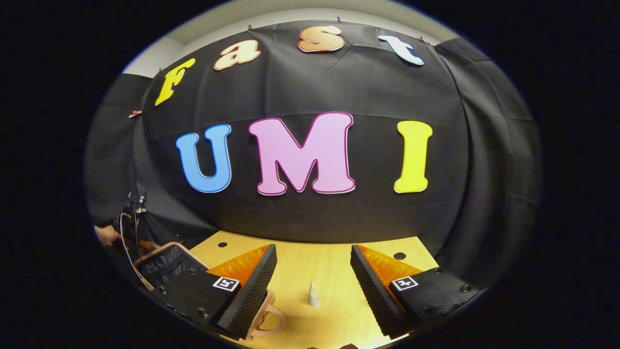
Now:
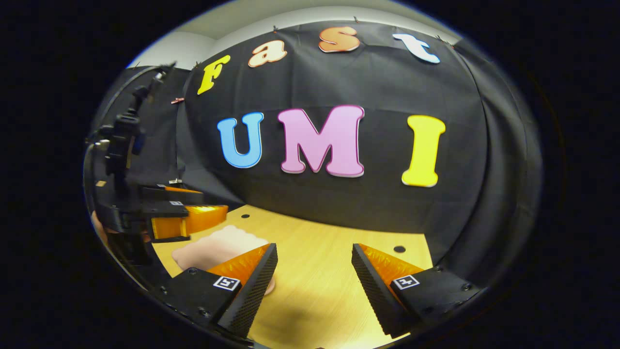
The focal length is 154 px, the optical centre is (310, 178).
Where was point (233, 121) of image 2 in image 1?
[194, 137]
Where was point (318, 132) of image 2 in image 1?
[300, 145]
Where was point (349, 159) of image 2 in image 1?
[338, 174]
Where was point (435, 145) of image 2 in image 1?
[424, 150]
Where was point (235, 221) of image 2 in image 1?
[212, 251]
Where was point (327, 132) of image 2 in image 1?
[311, 145]
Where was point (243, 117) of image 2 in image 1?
[206, 131]
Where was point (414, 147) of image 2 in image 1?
[405, 154]
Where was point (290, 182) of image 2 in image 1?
[269, 205]
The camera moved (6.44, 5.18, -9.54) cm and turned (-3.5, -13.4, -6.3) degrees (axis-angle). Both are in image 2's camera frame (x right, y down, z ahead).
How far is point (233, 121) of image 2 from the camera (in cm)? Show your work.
Same point in image 1: (194, 137)
Lens distortion: too large to triangulate
Depth by eye ≈ 66.4 cm
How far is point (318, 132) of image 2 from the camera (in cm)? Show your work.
Same point in image 1: (300, 145)
Lens distortion: too large to triangulate
Depth by eye ≈ 58.9 cm
